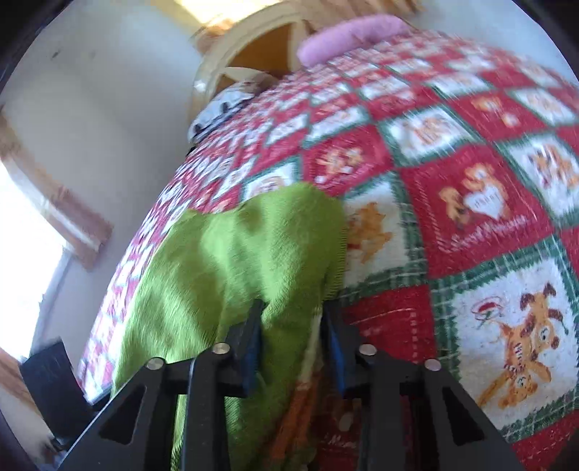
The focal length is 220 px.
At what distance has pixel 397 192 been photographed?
14.2cm

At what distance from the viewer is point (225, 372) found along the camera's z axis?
7.1 cm

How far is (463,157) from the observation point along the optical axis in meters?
0.121

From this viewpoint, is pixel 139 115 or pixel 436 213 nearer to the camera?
pixel 436 213

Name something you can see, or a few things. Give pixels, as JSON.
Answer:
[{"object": "window", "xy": [21, 232]}]

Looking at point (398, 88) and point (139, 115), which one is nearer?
point (398, 88)

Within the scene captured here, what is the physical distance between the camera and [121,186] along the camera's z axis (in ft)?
4.736

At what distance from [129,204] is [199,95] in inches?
41.48

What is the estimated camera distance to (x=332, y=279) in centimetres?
12.4

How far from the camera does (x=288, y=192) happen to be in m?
0.149

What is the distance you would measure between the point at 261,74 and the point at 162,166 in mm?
1343

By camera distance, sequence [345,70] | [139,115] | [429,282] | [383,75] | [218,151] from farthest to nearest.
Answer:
[139,115], [218,151], [345,70], [383,75], [429,282]

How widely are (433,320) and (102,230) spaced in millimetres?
1827

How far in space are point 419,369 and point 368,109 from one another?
29.3 cm

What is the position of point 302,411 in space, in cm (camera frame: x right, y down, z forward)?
(0.5, 7.7, 8.7)

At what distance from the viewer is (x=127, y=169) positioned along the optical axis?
4.929 feet

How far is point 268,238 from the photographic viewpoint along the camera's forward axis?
0.443 ft

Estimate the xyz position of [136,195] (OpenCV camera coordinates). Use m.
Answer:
(-1.341, -0.477, 1.556)
